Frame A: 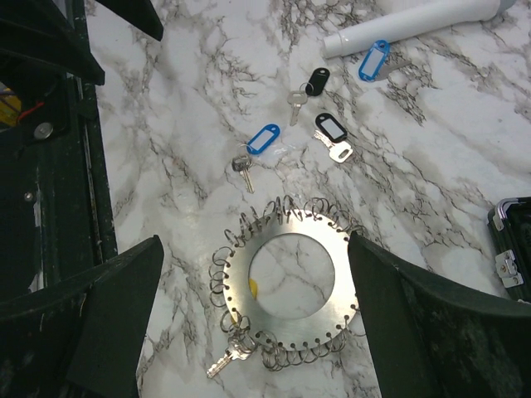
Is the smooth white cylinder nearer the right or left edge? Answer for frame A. right
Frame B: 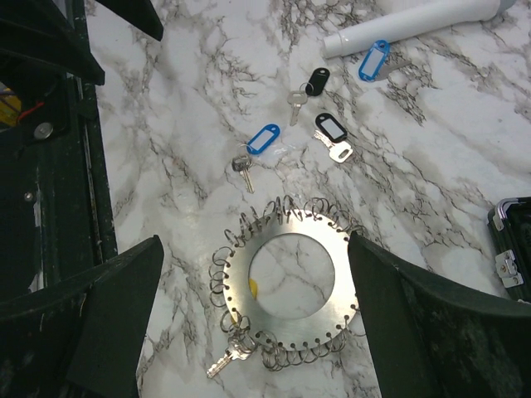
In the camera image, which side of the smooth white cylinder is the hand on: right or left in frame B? left
